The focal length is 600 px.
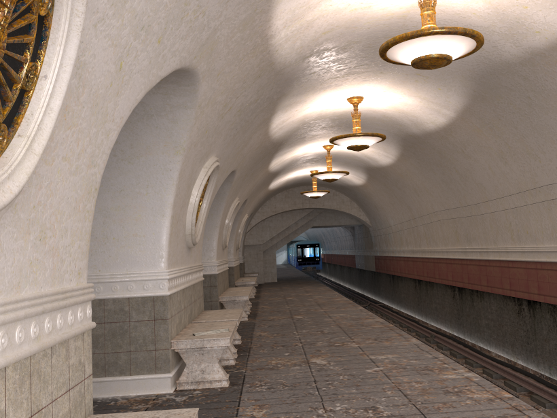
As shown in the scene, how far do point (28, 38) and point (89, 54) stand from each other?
667mm

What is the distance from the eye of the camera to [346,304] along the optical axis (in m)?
14.7

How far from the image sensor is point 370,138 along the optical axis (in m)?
10.3

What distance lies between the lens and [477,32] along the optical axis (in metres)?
5.42

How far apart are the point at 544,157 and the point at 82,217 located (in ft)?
24.6

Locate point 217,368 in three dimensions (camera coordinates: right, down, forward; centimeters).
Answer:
(-63, 165, 632)

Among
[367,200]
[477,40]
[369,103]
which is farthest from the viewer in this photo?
[367,200]

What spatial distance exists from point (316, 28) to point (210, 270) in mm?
6715

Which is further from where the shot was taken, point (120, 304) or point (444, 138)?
point (444, 138)

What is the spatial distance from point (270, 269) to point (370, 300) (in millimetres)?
4684

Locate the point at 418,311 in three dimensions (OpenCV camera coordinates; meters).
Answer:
(4.42, 3.23, 18.86)

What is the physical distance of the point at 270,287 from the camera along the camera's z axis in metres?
23.4

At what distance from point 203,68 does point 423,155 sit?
29.9ft

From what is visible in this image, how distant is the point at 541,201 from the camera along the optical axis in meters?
9.55

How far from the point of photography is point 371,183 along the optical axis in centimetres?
1964

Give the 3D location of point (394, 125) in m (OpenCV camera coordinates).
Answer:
(2.41, -1.73, 12.33)

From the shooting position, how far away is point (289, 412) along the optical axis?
16.8ft

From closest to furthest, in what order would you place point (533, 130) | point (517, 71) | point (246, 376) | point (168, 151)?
1. point (168, 151)
2. point (246, 376)
3. point (517, 71)
4. point (533, 130)

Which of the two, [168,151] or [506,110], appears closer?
[168,151]

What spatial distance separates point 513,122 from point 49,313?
7794 mm

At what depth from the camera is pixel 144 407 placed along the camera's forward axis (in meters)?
5.62

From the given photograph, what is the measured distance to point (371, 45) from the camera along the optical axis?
7.84 meters

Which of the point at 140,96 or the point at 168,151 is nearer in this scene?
the point at 140,96
